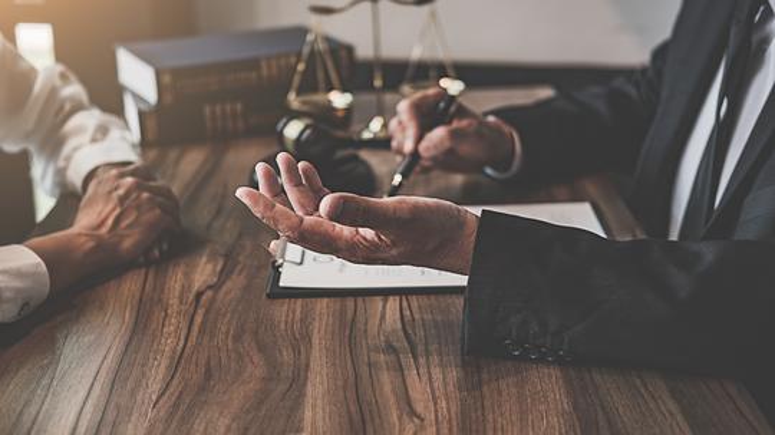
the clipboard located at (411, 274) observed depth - 4.4 feet
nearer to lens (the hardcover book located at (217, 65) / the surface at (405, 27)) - The hardcover book located at (217, 65)
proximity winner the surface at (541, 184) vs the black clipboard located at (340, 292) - The black clipboard located at (340, 292)
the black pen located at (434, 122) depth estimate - 5.2 feet
